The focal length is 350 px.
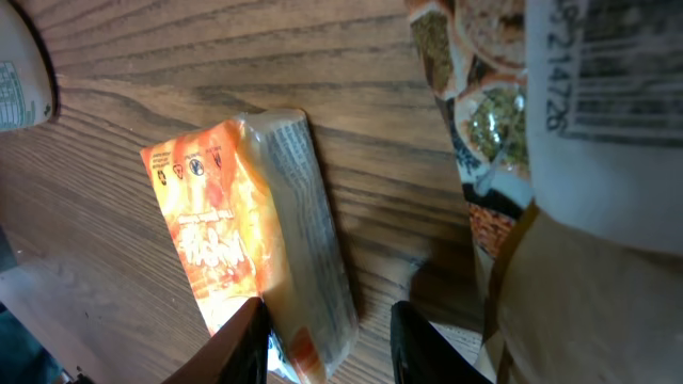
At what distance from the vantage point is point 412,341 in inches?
2.85

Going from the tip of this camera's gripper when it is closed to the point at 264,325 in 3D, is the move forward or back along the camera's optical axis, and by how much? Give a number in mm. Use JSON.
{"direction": "back", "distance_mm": 18}

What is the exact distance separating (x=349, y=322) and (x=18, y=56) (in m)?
0.195

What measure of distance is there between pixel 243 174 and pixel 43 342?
0.648 m

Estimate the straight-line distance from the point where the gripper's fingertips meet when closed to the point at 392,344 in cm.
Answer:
1.7

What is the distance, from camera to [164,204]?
102 millimetres

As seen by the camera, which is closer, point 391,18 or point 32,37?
point 391,18

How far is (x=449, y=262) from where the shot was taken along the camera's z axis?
0.290 feet

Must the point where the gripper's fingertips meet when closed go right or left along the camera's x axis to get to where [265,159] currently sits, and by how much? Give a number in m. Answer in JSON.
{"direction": "left", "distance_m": 0.017}

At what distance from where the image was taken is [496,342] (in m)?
0.085

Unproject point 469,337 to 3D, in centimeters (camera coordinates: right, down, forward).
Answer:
(3.5, 4.0, 9.3)

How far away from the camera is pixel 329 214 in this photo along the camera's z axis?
0.100 meters

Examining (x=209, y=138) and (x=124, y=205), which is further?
(x=124, y=205)

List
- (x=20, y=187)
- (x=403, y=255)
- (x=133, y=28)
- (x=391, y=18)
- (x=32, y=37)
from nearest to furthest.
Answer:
(x=391, y=18) < (x=403, y=255) < (x=133, y=28) < (x=32, y=37) < (x=20, y=187)

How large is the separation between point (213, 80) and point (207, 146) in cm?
4.0

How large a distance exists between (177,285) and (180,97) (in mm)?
107

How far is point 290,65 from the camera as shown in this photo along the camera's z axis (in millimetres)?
94

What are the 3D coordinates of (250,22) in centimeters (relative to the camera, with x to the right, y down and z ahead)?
(-2.5, -4.7, 9.7)

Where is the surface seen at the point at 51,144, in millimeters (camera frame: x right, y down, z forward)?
(-178, -29, 213)

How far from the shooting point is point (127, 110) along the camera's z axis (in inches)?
5.87

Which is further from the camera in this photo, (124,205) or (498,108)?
(124,205)

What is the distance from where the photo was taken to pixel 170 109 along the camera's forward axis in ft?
0.432

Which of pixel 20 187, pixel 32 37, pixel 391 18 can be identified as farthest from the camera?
pixel 20 187

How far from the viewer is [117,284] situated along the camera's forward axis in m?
0.238

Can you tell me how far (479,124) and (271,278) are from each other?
60 mm

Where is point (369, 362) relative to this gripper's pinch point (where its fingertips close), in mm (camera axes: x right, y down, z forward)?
(11, 25, 25)

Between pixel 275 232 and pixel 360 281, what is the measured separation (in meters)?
0.038
